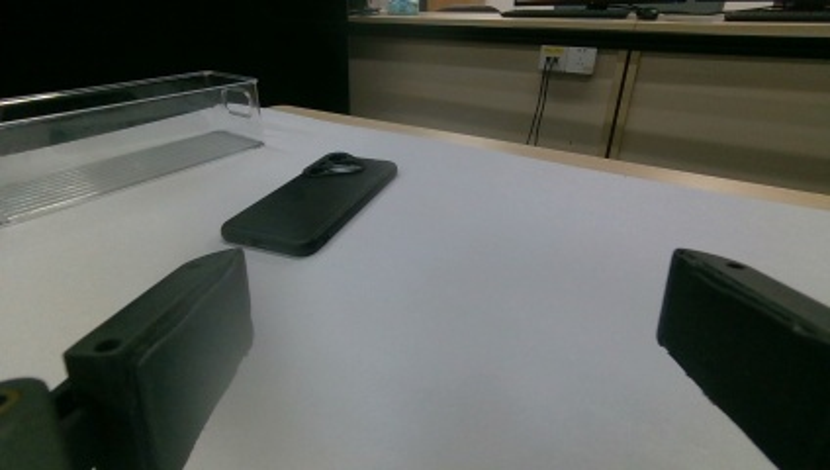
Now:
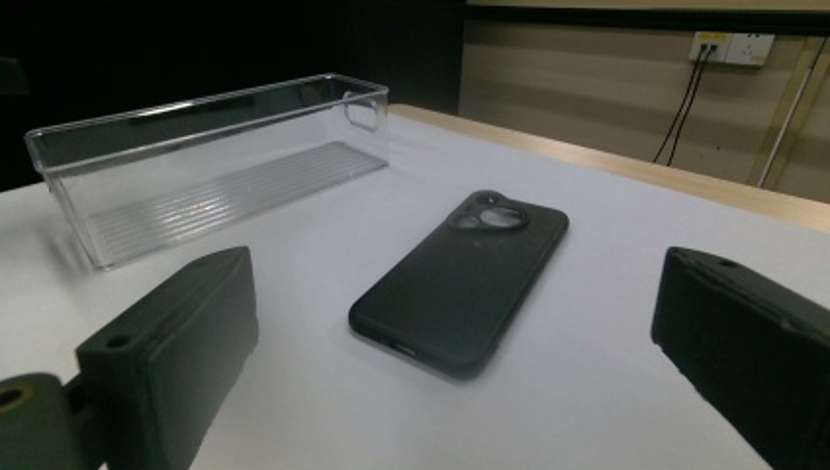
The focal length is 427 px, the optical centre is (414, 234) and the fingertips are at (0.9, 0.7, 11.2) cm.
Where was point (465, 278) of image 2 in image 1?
[311, 201]
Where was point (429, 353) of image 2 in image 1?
[277, 241]
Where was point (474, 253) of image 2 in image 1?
[321, 187]
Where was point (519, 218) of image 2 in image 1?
[359, 166]
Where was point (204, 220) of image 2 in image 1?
[95, 187]
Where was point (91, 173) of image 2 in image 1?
out of view
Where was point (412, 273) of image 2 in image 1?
[272, 201]
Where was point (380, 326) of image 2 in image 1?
[244, 232]
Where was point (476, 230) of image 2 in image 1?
[325, 175]
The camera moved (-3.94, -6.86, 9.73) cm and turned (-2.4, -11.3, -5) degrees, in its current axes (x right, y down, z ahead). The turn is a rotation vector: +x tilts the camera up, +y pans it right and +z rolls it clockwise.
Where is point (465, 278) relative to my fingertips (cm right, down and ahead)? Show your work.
Match in image 1: (311, 201)
Lens distortion: small
Corrected for the turn = (311, 201) rotated by (2.4, 11.3, 5) degrees = (401, 179)
Disparity in y = 179 - 278 = -99 px
Pixels from centre = 179 - 234 = -55 px
Depth = (focal length * move down - pixels from centre * move ahead) / disparity = (427 * (-6.86) - (-55) * 9.73) / (-99) = (-2929.22 - (-535.15)) / (-99) = -2394.07 / (-99) = 24.2 cm
Right of the camera = (x - centre x) * depth / focal length = (465 - 414) * 24.2 / 427 = 2.9 cm
Down from the camera = (y - centre y) * depth / focal length = (278 - 234) * 24.2 / 427 = 2.5 cm
From the fingertips = (right, down, depth) - fingertips = (2.9, 2.5, 24.2) - (0.9, 0.7, 11.2) = (2.0, 1.8, 13.0) cm
If I closed now, would that point be between the fingertips? no
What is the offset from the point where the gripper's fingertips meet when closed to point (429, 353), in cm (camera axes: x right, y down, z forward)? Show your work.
Match in image 1: (277, 241)
Lens distortion: small
Corrected for the turn = (277, 241) rotated by (2.4, 11.3, 5) degrees = (366, 215)
Disparity in y = 215 - 353 = -138 px
Pixels from centre = 215 - 234 = -19 px
Depth = (focal length * move down - pixels from centre * move ahead) / disparity = (427 * (-6.86) - (-19) * 9.73) / (-138) = (-2929.22 - (-184.87)) / (-138) = -2744.35 / (-138) = 19.9 cm
Right of the camera = (x - centre x) * depth / focal length = (429 - 414) * 19.9 / 427 = 0.7 cm
Down from the camera = (y - centre y) * depth / focal length = (353 - 234) * 19.9 / 427 = 5.5 cm
From the fingertips = (right, down, depth) - fingertips = (0.7, 5.5, 19.9) - (0.9, 0.7, 11.2) = (-0.2, 4.8, 8.7) cm
If I closed now, would that point be between the fingertips? no
